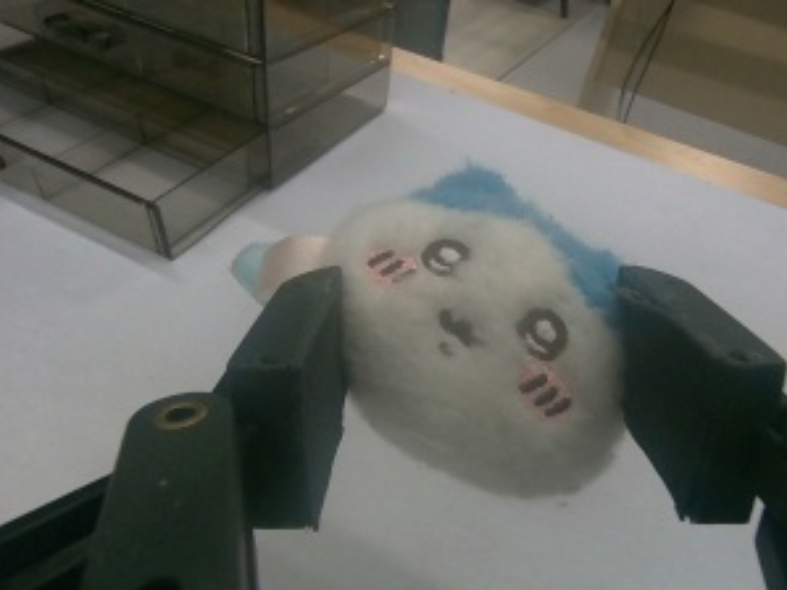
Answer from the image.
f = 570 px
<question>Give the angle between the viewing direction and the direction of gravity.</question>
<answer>~48 deg.</answer>
